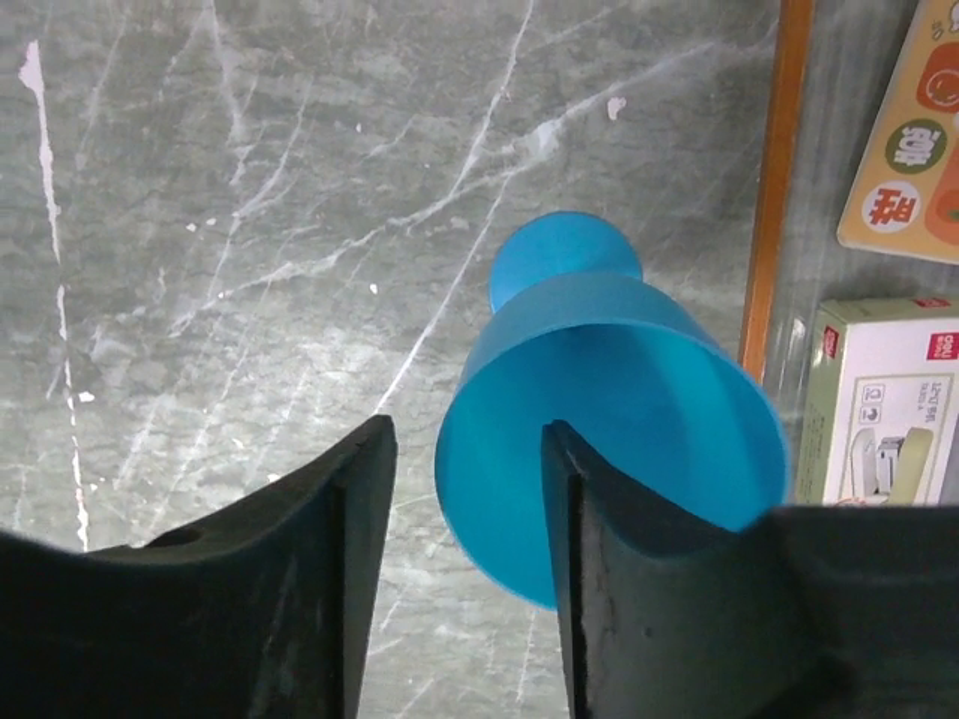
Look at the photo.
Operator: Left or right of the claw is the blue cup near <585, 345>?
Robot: right
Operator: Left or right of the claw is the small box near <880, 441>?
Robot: right
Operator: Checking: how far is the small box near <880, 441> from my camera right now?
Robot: roughly 10.6 inches
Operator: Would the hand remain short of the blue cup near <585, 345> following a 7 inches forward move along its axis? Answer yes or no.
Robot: no
